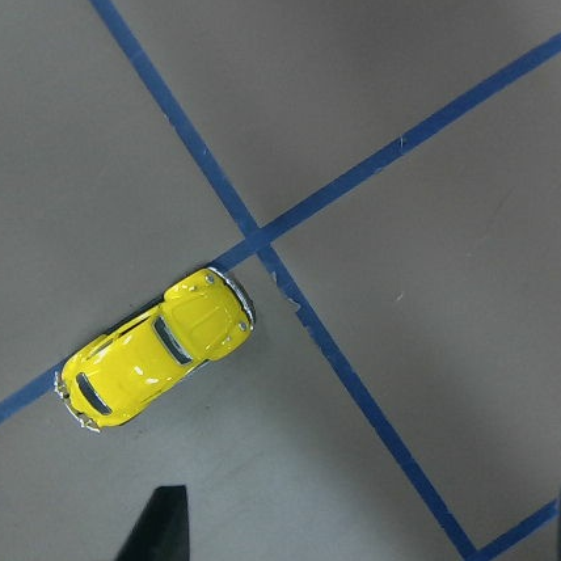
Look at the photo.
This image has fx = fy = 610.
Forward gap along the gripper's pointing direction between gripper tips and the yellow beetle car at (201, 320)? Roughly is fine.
Estimated 6 in.
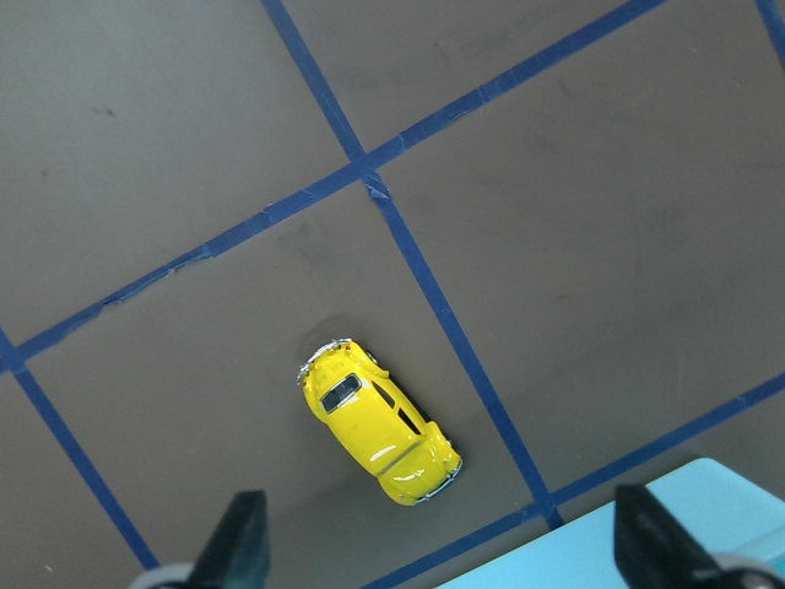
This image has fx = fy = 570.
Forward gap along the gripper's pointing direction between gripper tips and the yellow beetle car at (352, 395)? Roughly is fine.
Estimated 6 in.
